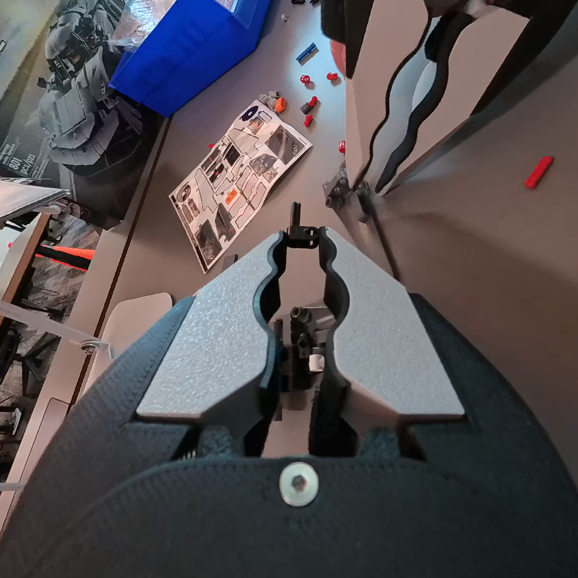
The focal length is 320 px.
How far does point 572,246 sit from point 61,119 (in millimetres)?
655

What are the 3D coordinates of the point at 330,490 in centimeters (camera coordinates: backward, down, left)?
(-5.1, 3.1, -0.7)

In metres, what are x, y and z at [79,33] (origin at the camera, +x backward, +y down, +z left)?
(-0.505, -0.423, 0.344)

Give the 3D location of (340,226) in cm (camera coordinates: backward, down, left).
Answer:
(-21.6, -4.5, -3.6)

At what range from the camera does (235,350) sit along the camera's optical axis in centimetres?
7.8

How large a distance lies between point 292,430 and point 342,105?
25.0cm

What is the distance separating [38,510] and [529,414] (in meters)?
0.09

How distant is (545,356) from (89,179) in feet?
2.07

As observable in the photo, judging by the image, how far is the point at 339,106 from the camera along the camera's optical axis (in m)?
0.26

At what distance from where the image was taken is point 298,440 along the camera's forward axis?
0.19 metres

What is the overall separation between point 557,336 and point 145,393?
14.6 cm

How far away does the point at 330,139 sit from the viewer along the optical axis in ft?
0.82

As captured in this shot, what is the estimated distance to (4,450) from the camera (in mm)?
3180

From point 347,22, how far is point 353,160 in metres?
0.07

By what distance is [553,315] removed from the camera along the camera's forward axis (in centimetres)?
12.4

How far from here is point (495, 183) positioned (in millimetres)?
153

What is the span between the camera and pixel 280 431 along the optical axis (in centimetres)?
20.0

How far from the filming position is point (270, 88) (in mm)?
351
